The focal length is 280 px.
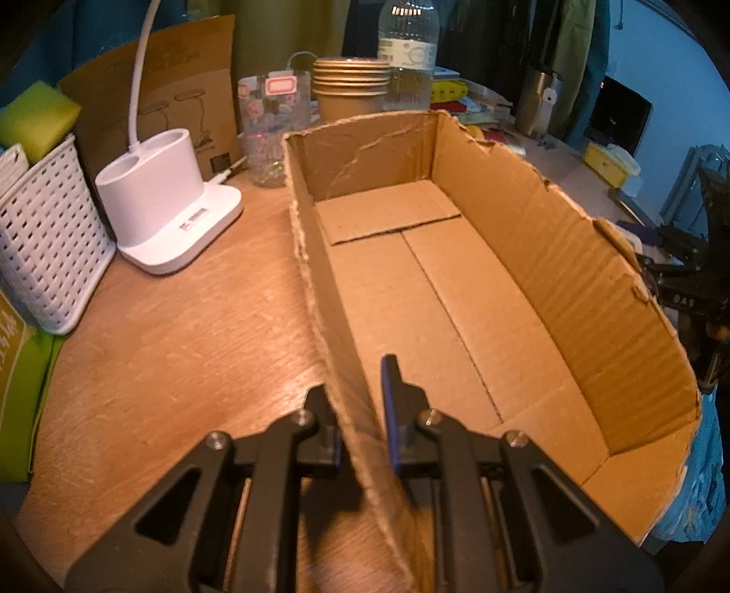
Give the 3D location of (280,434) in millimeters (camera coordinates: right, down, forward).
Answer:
(-23, 39, 69)

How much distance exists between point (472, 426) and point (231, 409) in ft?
0.368

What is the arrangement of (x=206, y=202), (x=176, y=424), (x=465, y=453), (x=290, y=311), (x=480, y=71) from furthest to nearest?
1. (x=480, y=71)
2. (x=206, y=202)
3. (x=290, y=311)
4. (x=176, y=424)
5. (x=465, y=453)

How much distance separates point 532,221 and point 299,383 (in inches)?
6.22

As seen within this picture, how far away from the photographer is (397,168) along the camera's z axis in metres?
0.210

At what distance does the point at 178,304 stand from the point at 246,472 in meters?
0.125

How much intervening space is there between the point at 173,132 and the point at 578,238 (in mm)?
299

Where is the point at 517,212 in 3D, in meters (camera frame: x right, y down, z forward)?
(0.098, -0.052, 0.152)

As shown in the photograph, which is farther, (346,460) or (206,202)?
(206,202)

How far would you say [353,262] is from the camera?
0.172m

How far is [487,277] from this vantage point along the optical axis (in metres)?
0.168

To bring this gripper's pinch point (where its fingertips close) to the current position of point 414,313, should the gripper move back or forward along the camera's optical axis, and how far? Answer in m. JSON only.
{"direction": "forward", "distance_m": 0.020}

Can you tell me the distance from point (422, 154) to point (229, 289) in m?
0.180

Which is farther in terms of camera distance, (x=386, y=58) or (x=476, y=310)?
(x=386, y=58)

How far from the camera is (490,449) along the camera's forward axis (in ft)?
0.216

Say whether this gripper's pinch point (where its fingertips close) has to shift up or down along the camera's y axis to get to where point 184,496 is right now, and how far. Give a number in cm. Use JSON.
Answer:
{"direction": "down", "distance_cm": 1.8}

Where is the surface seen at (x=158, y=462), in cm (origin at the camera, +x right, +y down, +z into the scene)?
(-9.7, 8.0, 8.8)

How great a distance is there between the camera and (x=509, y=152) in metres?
0.143

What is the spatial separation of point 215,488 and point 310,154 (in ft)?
0.651

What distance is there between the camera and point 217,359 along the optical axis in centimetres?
12.8

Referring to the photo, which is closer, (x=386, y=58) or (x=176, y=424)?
(x=176, y=424)

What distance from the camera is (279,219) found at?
20.2 cm

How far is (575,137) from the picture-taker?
28.60 inches

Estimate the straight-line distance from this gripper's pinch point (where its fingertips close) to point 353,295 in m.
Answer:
0.044

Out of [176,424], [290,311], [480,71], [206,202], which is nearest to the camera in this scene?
[176,424]

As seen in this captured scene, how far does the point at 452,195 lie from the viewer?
0.210 metres

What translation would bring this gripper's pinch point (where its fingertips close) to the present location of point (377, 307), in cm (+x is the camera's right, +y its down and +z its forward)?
(0.9, -2.8, 2.2)
